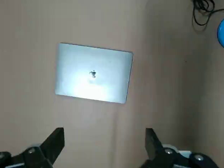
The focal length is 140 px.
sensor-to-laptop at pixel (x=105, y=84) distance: 58.5 cm
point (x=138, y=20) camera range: 55.1 cm
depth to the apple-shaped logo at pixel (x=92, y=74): 58.1 cm
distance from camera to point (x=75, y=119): 60.8 cm
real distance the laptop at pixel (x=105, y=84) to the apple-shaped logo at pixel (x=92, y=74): 6.8 cm
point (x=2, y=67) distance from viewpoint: 58.8 cm
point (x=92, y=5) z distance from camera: 54.9 cm
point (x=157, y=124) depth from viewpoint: 60.1 cm
